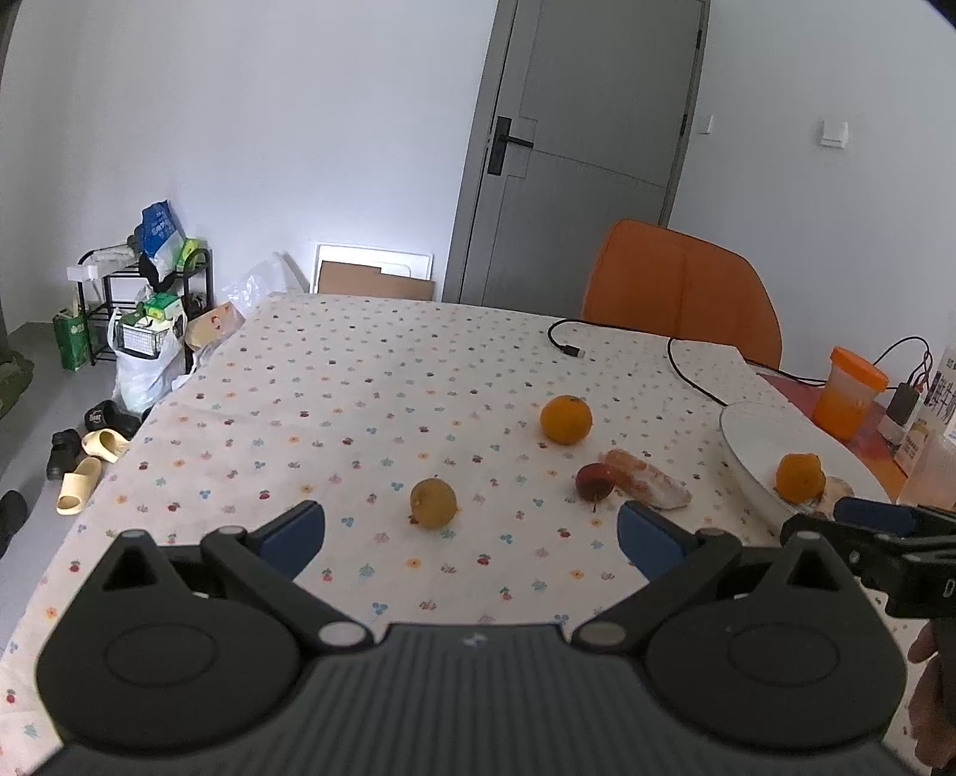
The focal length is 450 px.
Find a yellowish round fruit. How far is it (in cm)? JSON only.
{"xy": [434, 503], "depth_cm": 23.4}
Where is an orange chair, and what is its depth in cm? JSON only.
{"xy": [682, 293], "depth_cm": 81.4}
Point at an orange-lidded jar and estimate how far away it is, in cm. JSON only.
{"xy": [849, 391], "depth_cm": 44.3}
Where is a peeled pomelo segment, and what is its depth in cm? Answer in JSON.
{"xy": [649, 485], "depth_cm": 28.6}
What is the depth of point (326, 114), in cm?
135.8
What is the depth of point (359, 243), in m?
1.64
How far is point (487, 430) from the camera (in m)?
0.34
